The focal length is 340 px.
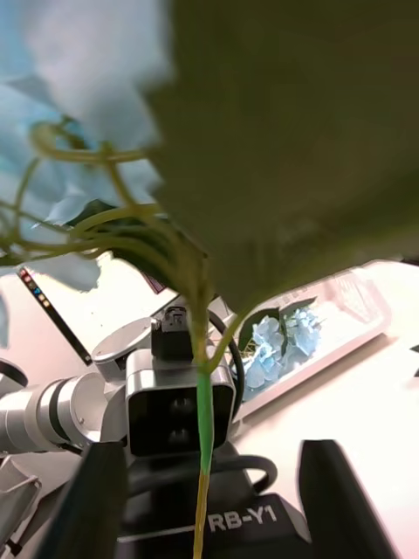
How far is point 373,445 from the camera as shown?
0.427 meters

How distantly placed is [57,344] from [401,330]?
240.3 centimetres

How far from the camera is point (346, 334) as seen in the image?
671 mm

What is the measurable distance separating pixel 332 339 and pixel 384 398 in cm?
21.2

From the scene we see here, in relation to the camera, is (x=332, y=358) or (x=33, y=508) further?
(x=33, y=508)

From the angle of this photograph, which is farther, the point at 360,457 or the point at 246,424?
the point at 246,424

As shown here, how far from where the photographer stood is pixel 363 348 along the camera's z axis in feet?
1.994

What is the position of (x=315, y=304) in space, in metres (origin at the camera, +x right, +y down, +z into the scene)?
(0.271, 0.058, 0.843)

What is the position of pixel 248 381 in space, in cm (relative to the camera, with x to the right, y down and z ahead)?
(7.7, 17.9, 60.9)

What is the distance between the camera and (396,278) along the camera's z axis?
744 mm

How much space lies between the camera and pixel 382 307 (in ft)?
1.902

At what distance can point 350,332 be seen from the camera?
66.8 centimetres

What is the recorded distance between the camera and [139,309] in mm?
2059

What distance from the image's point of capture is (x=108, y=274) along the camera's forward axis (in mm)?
2018

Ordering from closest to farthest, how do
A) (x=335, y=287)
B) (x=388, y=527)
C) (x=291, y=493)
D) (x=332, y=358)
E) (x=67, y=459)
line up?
(x=388, y=527), (x=291, y=493), (x=332, y=358), (x=335, y=287), (x=67, y=459)

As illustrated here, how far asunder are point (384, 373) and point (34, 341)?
97.82 inches

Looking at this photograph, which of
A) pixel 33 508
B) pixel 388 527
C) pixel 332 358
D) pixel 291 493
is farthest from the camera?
pixel 33 508

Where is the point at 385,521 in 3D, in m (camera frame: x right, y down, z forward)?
(0.183, 0.245, 0.345)

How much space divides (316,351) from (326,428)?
0.634ft

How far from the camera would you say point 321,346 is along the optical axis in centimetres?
69.1

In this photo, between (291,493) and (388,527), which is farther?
(291,493)

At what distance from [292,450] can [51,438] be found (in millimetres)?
338

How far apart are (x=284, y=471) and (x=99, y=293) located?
65.99 inches
